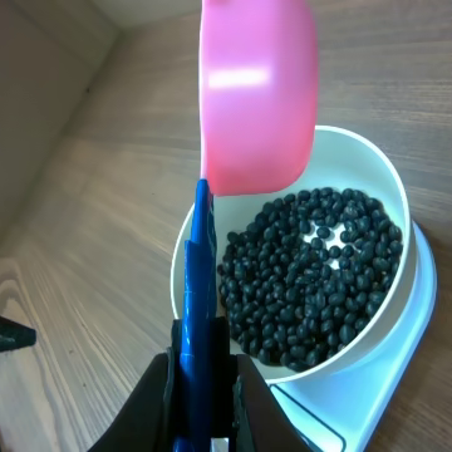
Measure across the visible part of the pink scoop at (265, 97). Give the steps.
Physical size ~ 3.5 cm
Endpoints: (200, 97), (317, 97)
Apparent size = 317 - 200 = 117 px
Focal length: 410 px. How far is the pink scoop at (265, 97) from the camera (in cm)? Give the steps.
Distance = focal length * physical size / apparent size = 410 * 3.5 / 117 = 12.3 cm
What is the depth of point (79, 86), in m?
0.90
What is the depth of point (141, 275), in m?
0.50
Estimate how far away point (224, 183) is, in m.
0.13
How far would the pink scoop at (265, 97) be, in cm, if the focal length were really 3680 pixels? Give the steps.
Distance = focal length * physical size / apparent size = 3680 * 3.5 / 117 = 110.1 cm
